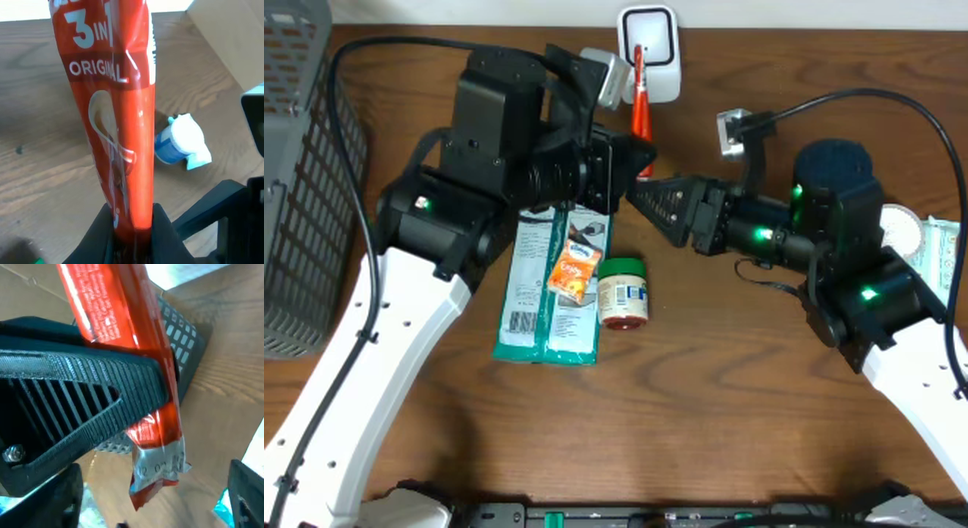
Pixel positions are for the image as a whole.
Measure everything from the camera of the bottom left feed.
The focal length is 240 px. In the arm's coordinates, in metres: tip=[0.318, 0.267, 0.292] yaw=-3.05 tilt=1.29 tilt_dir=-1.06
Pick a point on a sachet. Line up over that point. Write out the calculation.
Sachet: pixel (156, 463)
Spot straight below the gripper: (149, 482)
Gap right in the image ≈ 0.006 m
Gap up in the image ≈ 0.007 m
Image right, in the arm's axes = (cos(yaw), sin(yaw)) = (cos(-3.05), sin(-3.05)) = (-0.996, -0.091)
Image up, in the arm's axes = (-sin(yaw), cos(yaw)) = (0.091, -0.996)
Move = gap right × image right + gap up × image up = 0.006 × (-0.996, -0.091) + 0.007 × (0.091, -0.996) = (-0.005, -0.008) m
New position = tip + move = (0.318, 0.267) + (-0.005, -0.008) = (0.313, 0.259) m
Distance to move = √((-0.005)² + (-0.008)²) = 0.009 m
Already lined up (within 0.02 m)? 0.009 < 0.02, so yes
